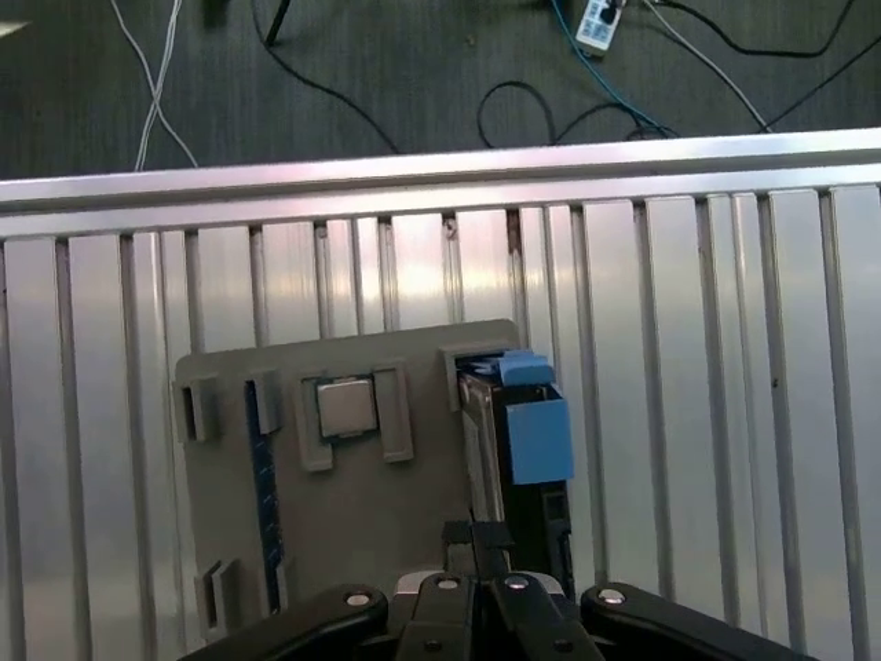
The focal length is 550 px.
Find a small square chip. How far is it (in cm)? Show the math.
Location: (346, 405)
Opposite edges: (343, 379), (350, 437)
Size in the image = √((350 − 343)² + (437 − 379)²) = 58 px
True size ≈ 3.4 cm
Distance from the camera = focal length × true size / size in the image = 550 × 3.4 / 58 = 32.2 cm
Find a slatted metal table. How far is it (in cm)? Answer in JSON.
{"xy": [716, 346], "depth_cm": 34.3}
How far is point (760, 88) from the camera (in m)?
1.204
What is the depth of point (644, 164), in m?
0.341
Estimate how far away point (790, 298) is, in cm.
34.3
